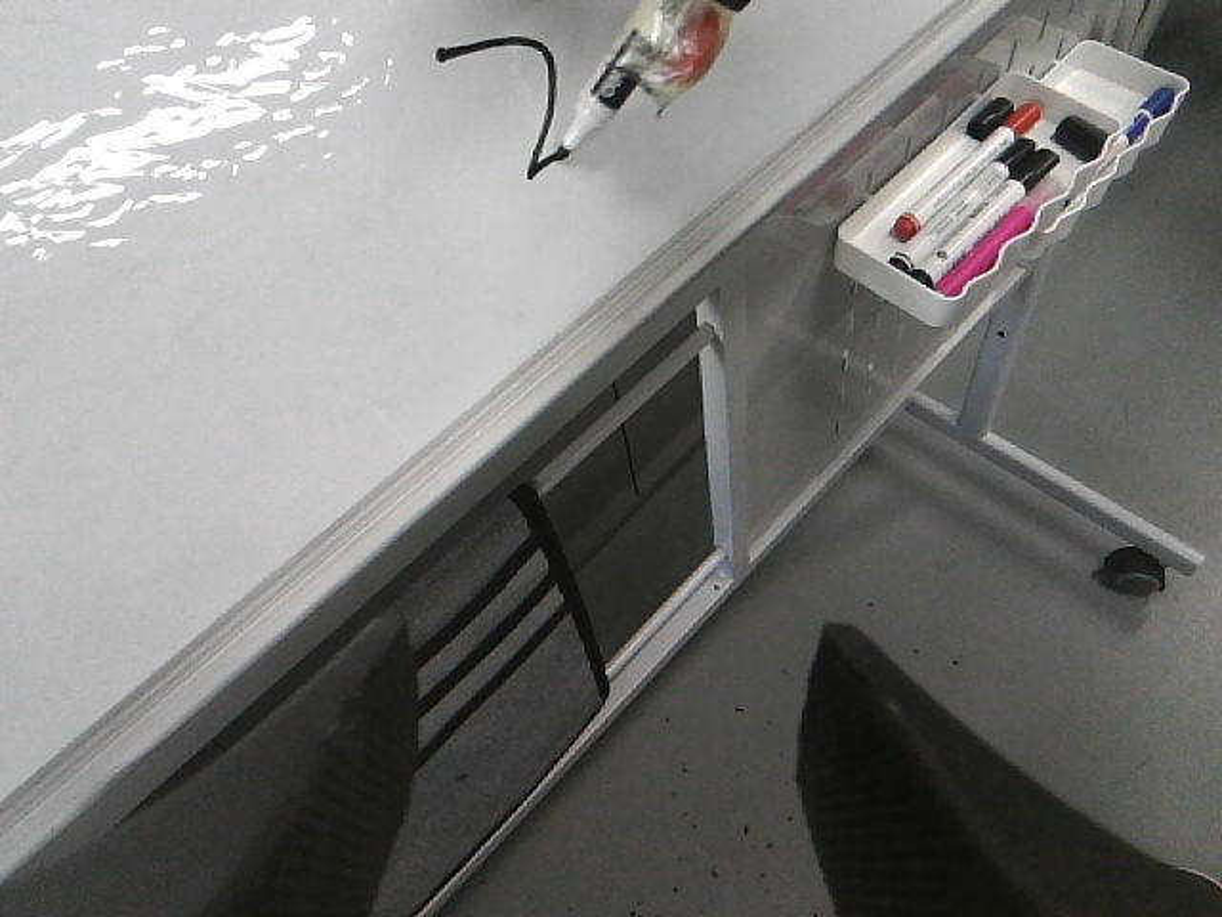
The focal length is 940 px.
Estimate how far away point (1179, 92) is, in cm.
64.7
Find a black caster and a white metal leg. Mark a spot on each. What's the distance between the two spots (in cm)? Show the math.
Black caster: at (1137, 570), depth: about 110.7 cm
White metal leg: at (1041, 480), depth: about 115.7 cm
Offset across the image: about 13.4 cm
Depth offset = 115.7 - 110.7 = 5.0 cm
Total distance = sqrt(offset across the image^2 + depth offset^2) = sqrt(13.4^2 + 5.0^2) = 14.3 cm
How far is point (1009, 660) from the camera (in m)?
1.10
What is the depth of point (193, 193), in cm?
28.5
